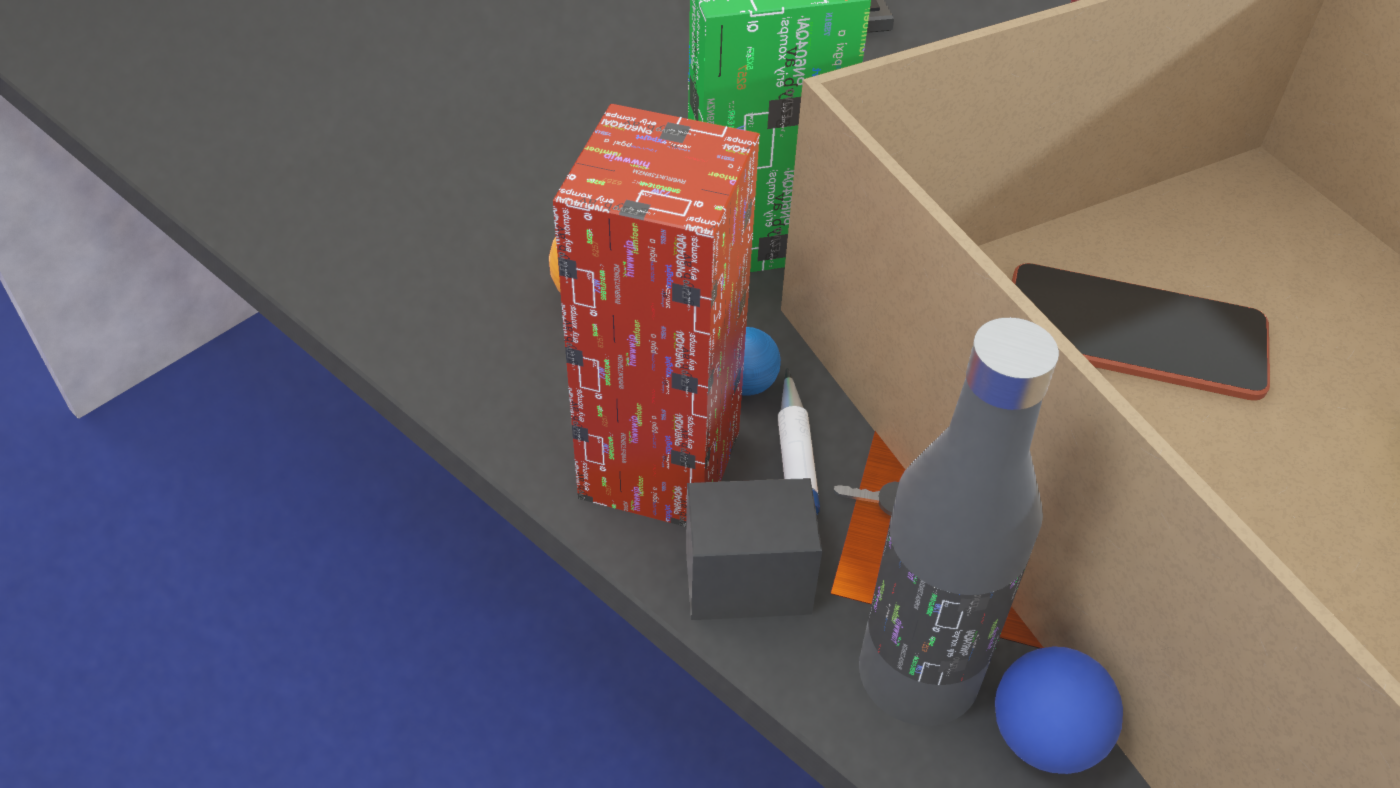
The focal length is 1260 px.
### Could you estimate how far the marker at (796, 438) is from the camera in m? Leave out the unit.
0.702

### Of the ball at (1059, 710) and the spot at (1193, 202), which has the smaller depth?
ball at (1059, 710)

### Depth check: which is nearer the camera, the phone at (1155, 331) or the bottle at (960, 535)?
bottle

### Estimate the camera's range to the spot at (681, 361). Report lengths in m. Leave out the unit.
0.585

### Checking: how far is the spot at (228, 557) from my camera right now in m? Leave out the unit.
1.381

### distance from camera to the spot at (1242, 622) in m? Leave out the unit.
0.490

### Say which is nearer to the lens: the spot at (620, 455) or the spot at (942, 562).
spot at (942, 562)

